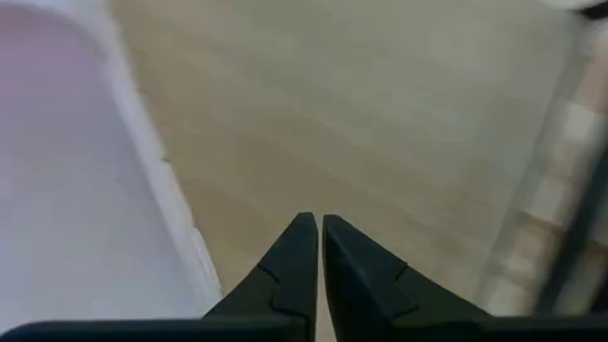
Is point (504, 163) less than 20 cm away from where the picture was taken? No
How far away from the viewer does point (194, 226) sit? From the lens, point (194, 226) is about 28.5 cm away.
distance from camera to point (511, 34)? The camera is separated from point (511, 34) by 28.9 cm.
